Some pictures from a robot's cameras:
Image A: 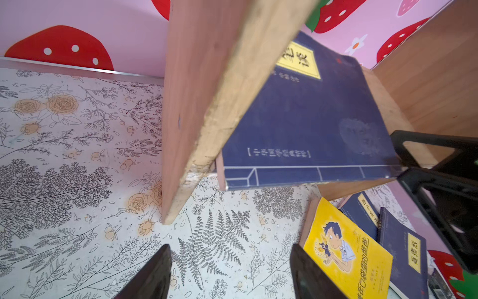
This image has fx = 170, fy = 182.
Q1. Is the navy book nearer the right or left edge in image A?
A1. right

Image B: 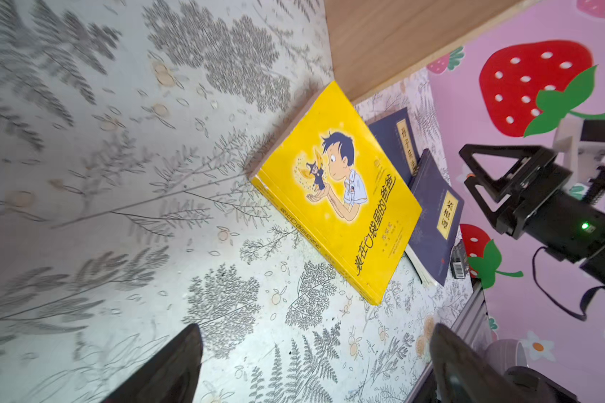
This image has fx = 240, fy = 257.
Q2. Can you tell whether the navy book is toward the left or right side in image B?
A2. right

